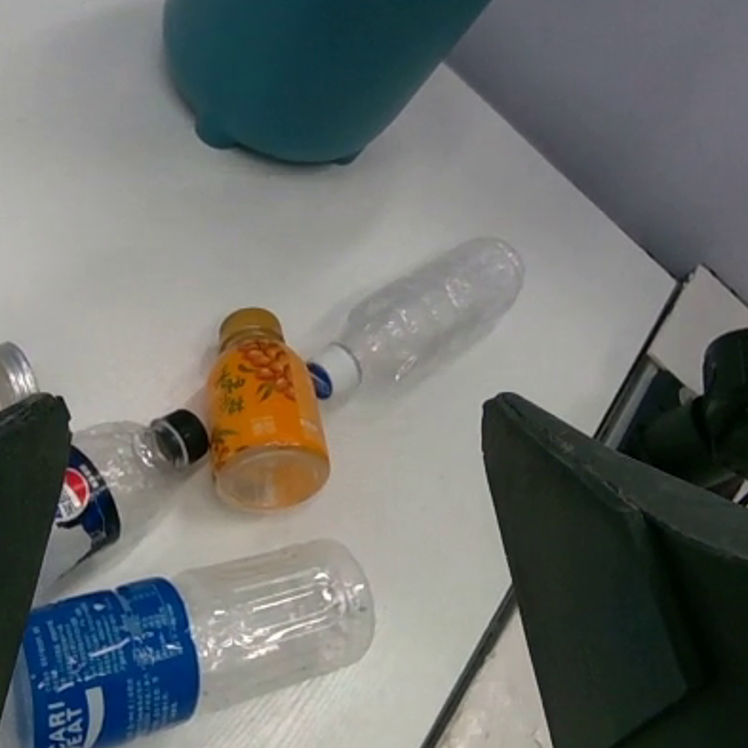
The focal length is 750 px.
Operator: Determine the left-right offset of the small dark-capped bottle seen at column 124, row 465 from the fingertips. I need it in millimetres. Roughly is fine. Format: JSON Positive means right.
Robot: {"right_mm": -80}
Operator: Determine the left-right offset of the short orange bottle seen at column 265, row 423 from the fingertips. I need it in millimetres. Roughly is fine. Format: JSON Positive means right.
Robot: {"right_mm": -14}
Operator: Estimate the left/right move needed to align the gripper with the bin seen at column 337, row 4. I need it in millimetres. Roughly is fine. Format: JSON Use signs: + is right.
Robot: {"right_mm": 28}
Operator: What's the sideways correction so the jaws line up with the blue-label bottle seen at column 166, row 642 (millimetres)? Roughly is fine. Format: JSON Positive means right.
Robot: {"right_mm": -52}
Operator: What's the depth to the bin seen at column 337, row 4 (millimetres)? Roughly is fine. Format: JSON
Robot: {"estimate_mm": 455}
